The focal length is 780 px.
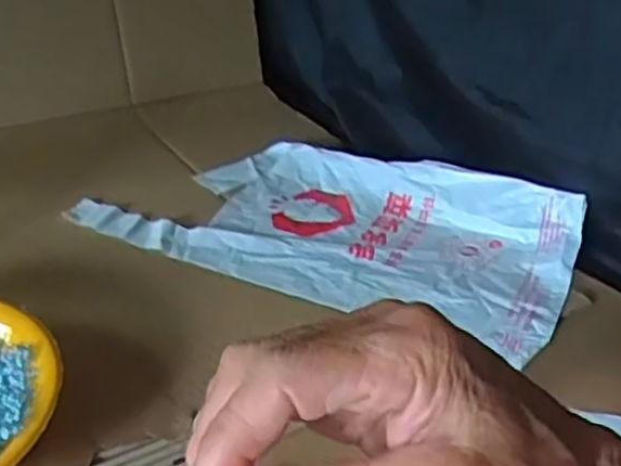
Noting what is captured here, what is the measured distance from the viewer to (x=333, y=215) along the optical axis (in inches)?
31.08

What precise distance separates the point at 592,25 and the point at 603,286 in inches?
9.08

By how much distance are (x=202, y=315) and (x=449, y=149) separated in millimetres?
372

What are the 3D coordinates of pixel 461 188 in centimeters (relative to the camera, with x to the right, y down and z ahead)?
(14.9, -4.4, 77.0)

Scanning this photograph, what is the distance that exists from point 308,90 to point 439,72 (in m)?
0.246

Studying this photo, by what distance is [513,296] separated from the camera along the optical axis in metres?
0.667

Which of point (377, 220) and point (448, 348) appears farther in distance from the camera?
point (377, 220)

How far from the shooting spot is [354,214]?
79.8 centimetres

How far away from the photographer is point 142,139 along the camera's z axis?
930mm

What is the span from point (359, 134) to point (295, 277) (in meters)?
0.356

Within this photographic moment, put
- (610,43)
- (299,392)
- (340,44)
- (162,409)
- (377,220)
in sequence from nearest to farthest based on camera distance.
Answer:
(299,392)
(162,409)
(610,43)
(377,220)
(340,44)

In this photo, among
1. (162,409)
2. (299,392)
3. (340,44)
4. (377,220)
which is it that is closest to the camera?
(299,392)

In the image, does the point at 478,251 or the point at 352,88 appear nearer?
the point at 478,251

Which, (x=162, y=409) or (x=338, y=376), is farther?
(x=162, y=409)

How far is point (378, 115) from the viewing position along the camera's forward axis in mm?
954

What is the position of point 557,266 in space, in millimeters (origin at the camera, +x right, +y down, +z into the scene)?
(221, 30, 697)

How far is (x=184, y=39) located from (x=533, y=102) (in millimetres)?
490

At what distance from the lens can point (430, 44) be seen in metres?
0.828

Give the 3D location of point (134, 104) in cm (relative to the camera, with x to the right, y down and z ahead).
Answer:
(-22.6, -16.5, 99.9)

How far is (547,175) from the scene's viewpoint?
29.52 inches

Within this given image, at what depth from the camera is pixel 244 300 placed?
656 mm

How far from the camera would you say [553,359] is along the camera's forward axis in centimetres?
61.5

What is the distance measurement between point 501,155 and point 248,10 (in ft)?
1.509
